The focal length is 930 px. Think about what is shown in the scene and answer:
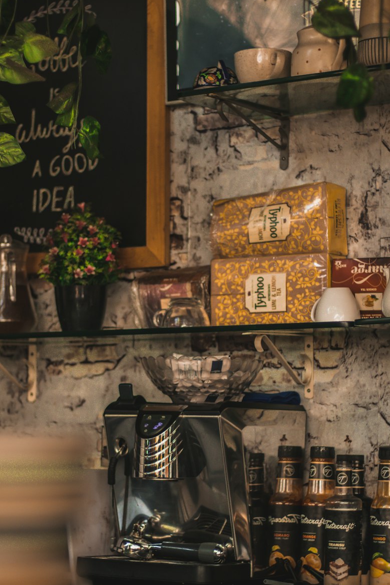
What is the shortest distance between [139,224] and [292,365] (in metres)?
0.57

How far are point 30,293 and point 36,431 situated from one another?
15.3 inches

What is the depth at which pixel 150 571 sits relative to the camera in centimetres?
191

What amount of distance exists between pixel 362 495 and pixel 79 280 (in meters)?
0.90

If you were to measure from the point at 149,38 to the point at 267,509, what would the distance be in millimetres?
1275

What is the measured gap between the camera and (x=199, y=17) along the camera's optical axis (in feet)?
7.98

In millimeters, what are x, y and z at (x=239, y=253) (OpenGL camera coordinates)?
(105, 93, -2242)

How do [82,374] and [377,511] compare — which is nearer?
[377,511]

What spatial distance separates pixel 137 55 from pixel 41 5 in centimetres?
39

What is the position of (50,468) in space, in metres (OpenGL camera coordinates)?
(-0.37, -0.45, -2.37)

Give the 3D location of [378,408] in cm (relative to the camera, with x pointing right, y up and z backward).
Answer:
(43, -27, -217)

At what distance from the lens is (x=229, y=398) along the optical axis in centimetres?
211

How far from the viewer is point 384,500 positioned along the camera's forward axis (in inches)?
77.2

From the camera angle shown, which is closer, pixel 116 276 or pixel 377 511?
pixel 377 511

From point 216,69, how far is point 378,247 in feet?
1.85

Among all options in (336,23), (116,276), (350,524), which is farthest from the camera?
(116,276)

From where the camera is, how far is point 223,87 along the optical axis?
212cm

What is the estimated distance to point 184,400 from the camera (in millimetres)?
2124

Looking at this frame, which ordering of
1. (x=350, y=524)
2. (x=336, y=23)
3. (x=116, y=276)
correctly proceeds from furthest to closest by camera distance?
(x=116, y=276)
(x=350, y=524)
(x=336, y=23)

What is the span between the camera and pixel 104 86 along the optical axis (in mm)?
2590

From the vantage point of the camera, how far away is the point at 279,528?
2.07 meters

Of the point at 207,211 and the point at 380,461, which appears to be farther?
the point at 207,211

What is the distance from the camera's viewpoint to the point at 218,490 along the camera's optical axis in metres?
1.97
